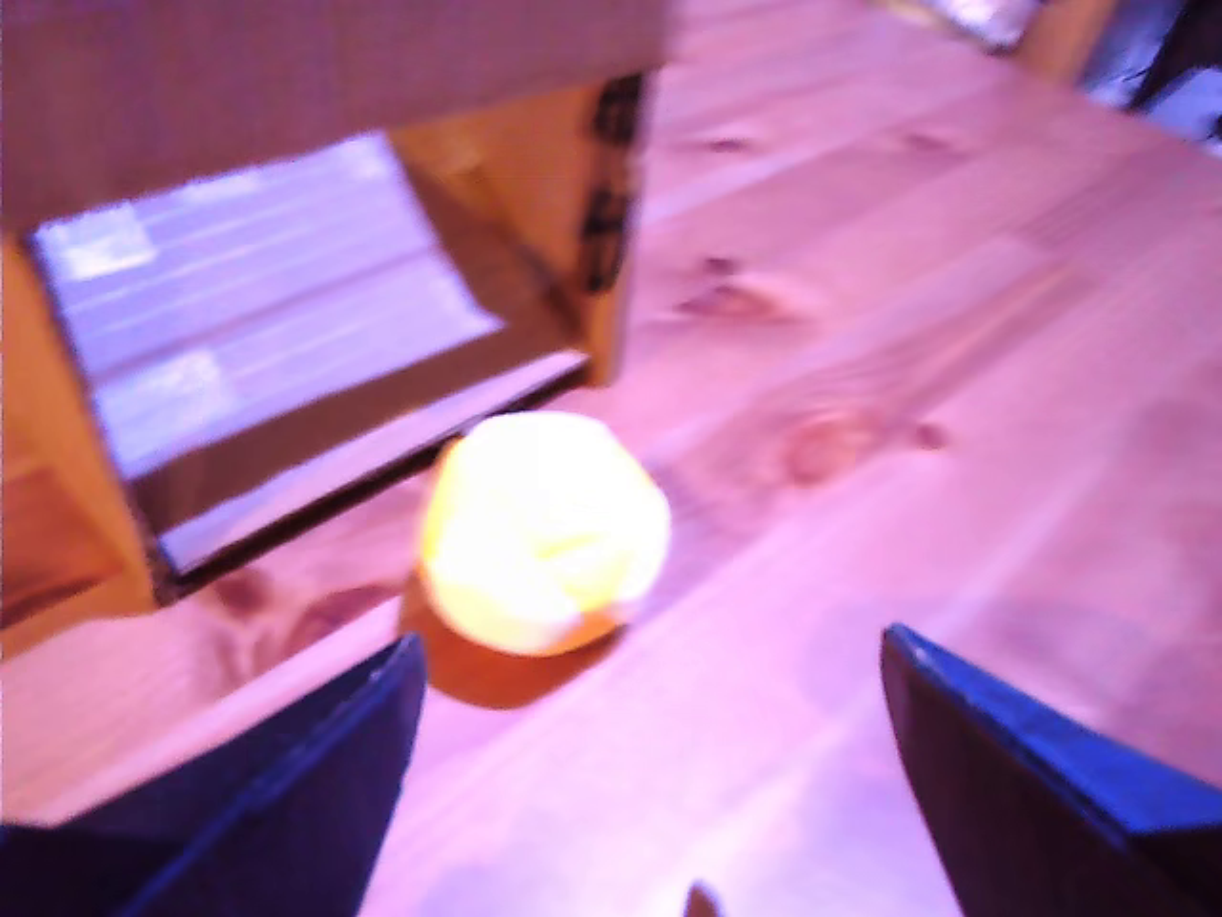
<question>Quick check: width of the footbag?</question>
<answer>The footbag: about 5.5 cm.</answer>
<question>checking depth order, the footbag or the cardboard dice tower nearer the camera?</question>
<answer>the cardboard dice tower</answer>
